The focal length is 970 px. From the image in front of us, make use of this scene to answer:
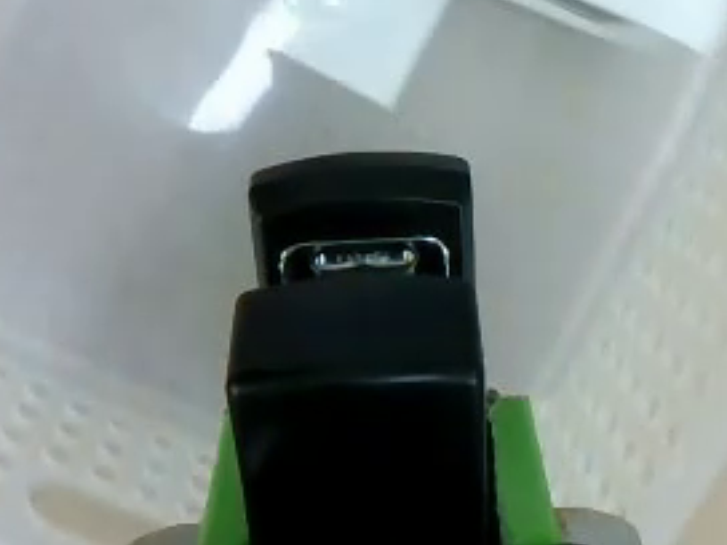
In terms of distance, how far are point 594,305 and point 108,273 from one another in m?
0.133

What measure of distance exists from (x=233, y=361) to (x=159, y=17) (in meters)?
0.150

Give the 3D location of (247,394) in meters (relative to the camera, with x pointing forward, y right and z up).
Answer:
(0.107, -0.013, -0.014)

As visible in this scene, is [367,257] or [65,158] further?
[65,158]

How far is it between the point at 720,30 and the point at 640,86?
2.80 inches

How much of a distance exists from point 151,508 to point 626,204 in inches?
5.77

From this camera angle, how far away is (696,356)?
0.709ft

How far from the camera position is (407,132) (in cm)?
24.8

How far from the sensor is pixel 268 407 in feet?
0.351

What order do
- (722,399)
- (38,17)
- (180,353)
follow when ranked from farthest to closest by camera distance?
(180,353)
(38,17)
(722,399)

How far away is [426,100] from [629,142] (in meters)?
0.056

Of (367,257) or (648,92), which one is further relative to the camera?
(648,92)

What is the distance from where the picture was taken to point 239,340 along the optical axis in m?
0.112

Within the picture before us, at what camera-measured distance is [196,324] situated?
260mm

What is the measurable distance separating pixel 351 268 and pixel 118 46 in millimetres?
132

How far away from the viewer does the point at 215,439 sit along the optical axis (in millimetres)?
265

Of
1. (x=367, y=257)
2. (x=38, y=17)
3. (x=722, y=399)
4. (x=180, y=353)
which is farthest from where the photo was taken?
(x=180, y=353)

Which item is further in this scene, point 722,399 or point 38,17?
point 38,17

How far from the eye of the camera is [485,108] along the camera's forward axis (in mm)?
246

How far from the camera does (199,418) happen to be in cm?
26.6

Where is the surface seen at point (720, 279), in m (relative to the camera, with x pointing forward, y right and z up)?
(0.218, 0.084, -0.003)

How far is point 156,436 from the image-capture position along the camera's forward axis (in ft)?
0.830

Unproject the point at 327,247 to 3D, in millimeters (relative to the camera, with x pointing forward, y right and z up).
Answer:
(132, -5, 3)
